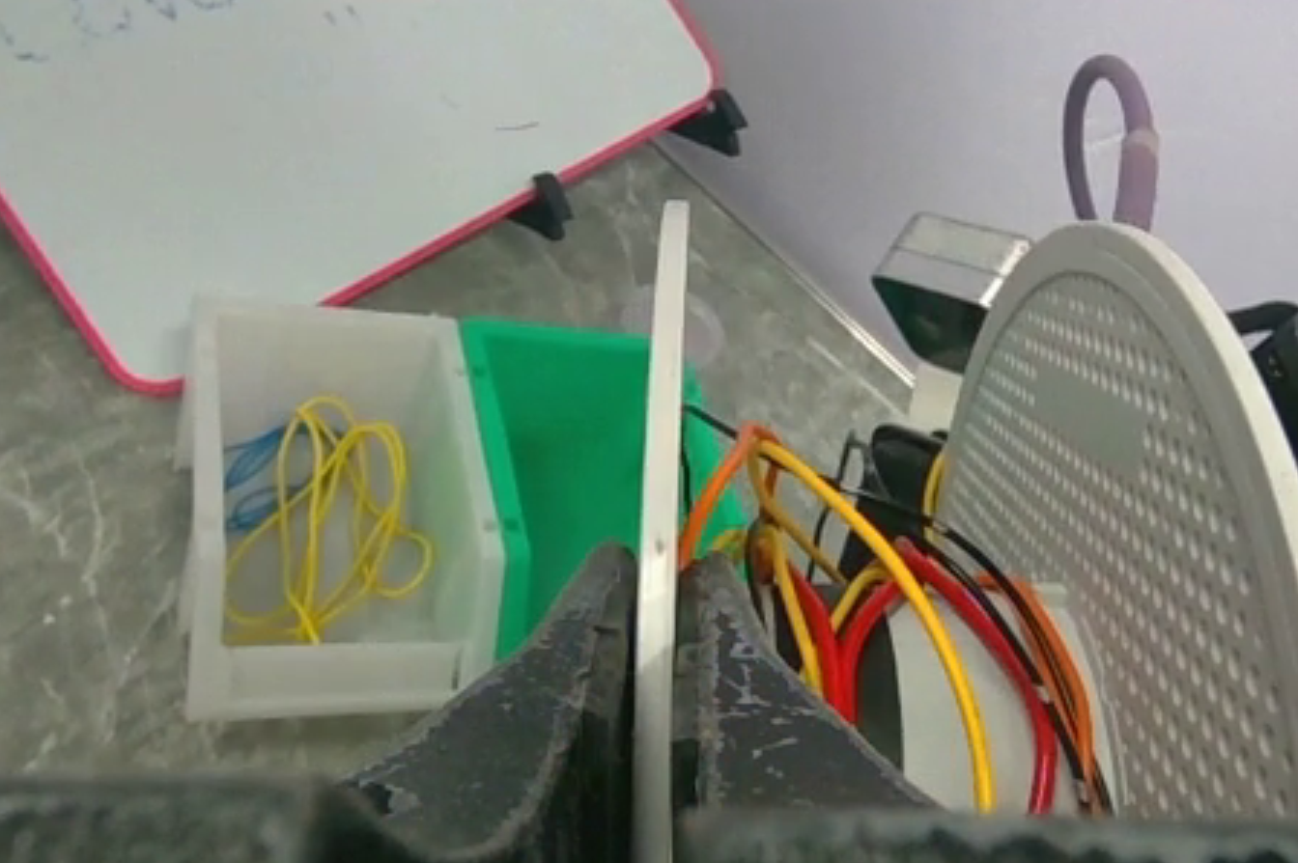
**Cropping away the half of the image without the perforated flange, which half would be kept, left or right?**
right

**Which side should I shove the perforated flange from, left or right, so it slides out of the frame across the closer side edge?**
left

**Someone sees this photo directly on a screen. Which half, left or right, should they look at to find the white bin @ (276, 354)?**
left

